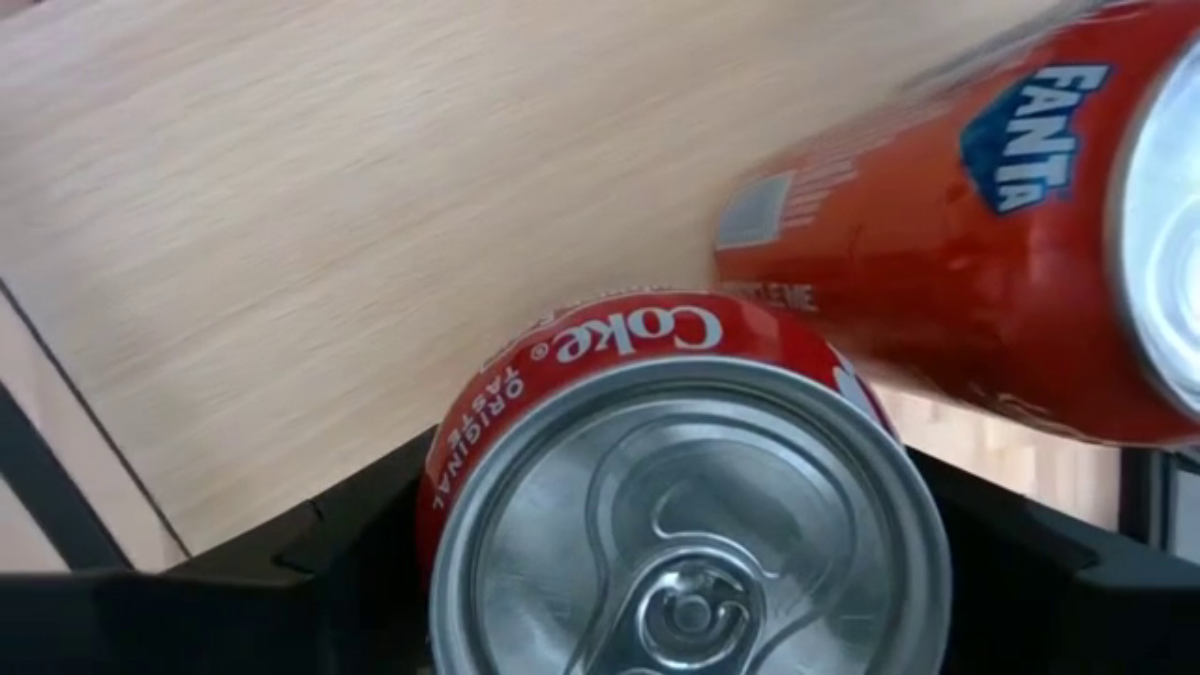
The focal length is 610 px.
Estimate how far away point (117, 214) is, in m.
0.160
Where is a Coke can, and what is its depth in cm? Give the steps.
Pixel: (685, 507)
Opposite edges: (422, 483), (925, 483)
Size in the image = 925 − 422 = 503 px
Real size ≈ 6.0 cm
Distance from the camera = focal length × real size / size in the image = 610 × 6.0 / 503 = 7.3 cm
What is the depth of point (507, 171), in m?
0.175
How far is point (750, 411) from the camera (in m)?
0.068
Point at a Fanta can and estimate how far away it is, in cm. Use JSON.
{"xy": [992, 224], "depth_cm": 7.7}
